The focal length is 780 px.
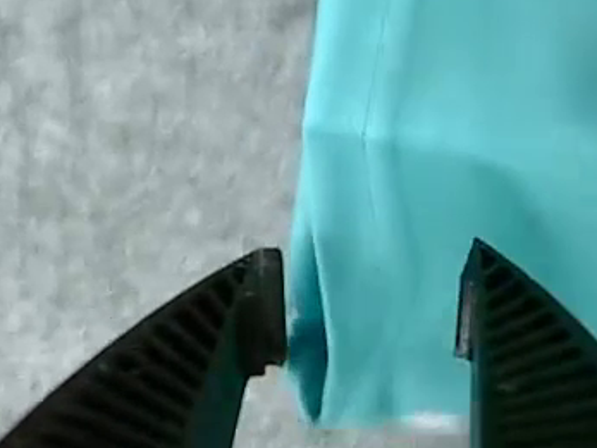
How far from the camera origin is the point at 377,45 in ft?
0.51

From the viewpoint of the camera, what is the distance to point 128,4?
151 millimetres

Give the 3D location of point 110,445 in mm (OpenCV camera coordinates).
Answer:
(-21, 25, 91)

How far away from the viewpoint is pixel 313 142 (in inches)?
6.56

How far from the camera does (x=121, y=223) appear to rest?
0.18 m

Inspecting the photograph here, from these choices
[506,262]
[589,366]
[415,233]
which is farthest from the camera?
[415,233]

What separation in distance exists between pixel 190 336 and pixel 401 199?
75mm

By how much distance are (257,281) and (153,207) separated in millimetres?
61

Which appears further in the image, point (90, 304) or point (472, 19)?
point (90, 304)

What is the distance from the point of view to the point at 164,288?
19.0 centimetres

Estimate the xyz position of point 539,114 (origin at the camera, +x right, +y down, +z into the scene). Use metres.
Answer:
(0.050, -0.022, 0.159)

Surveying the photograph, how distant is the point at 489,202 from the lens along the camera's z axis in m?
0.17

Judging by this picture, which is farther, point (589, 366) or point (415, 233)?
point (415, 233)

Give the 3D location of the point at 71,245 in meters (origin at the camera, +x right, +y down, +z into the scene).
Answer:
(-0.053, 0.005, 0.184)

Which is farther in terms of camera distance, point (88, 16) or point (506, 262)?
point (88, 16)

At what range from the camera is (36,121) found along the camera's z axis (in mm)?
166

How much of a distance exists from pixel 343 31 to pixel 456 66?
0.03 meters

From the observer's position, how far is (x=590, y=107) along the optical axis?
156 millimetres

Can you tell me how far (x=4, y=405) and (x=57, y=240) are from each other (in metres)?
0.06

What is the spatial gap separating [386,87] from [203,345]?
0.07 m

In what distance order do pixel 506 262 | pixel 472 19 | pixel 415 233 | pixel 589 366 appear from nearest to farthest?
pixel 589 366
pixel 506 262
pixel 472 19
pixel 415 233

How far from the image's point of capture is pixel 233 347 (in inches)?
4.54
